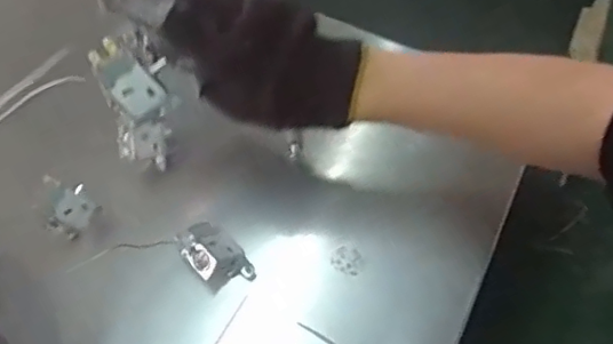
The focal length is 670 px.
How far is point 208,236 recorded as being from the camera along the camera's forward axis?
56.3 centimetres

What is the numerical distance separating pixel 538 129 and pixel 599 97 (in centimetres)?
4.7

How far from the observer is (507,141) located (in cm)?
48.2

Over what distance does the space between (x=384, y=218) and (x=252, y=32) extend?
245 mm

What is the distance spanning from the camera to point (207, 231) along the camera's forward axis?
1.877 ft

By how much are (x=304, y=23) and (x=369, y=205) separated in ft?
0.744

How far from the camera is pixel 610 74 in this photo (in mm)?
438

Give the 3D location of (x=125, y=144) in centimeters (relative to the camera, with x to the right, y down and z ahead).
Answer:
(-15.5, -2.3, 57.0)

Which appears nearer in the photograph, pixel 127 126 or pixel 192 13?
pixel 192 13

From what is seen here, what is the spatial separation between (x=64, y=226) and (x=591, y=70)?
417 mm

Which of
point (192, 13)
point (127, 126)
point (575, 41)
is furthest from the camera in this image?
point (575, 41)

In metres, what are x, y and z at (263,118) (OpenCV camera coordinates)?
(-0.030, -0.037, 0.465)

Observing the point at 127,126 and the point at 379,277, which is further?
the point at 379,277

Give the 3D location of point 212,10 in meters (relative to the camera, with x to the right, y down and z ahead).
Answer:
(-0.062, -0.106, 0.437)

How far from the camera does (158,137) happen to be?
0.575m

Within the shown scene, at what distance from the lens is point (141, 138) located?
0.568m

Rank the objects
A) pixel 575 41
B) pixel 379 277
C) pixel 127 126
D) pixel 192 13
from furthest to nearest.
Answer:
1. pixel 575 41
2. pixel 379 277
3. pixel 127 126
4. pixel 192 13

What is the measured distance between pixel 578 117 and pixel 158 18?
0.282m

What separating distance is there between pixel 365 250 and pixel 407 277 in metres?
0.045

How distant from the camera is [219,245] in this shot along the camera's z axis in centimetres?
55.8

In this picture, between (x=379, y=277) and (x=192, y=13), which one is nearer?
(x=192, y=13)

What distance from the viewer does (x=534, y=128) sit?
18.42 inches

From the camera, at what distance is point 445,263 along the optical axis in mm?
609
